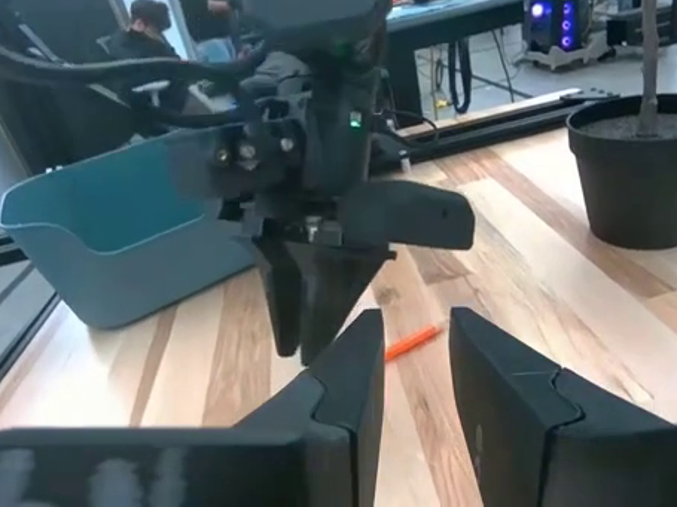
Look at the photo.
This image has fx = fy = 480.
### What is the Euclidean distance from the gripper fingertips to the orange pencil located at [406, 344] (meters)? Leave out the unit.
0.244

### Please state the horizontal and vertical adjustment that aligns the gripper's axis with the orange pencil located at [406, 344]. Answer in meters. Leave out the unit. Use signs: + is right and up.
0.015, -0.135

